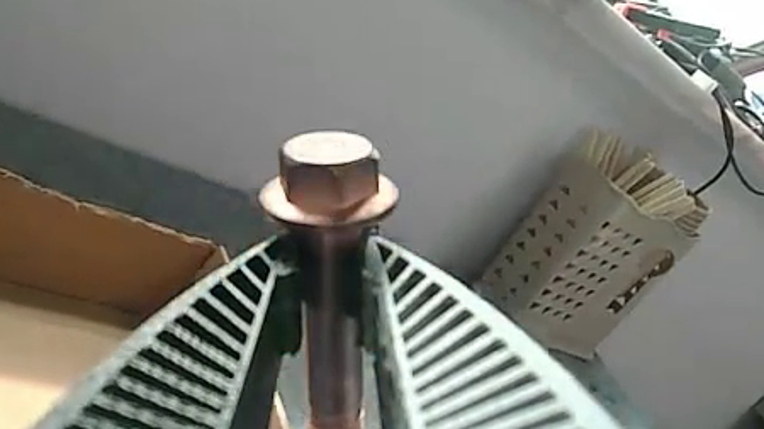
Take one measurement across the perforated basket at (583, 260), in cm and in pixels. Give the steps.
Real size ≈ 12.0 cm
Opposite edges: (521, 221), (636, 303)
Size in pixels = sqrt((636 - 521)^2 + (303 - 221)^2) = 141 px
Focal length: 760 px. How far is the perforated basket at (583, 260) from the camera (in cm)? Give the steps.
Depth = focal length * real size / size in pixels = 760 * 12.0 / 141 = 64.7 cm
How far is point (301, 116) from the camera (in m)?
0.548
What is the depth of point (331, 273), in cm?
11.8
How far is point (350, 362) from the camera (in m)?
0.126
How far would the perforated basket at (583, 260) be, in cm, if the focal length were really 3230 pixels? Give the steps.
Depth = focal length * real size / size in pixels = 3230 * 12.0 / 141 = 274.9 cm
